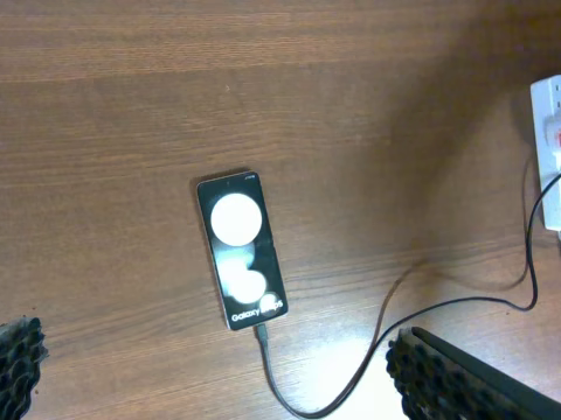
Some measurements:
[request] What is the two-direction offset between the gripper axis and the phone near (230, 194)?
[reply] Right: 6 millimetres, down: 92 millimetres
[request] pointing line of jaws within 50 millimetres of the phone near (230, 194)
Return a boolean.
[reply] False
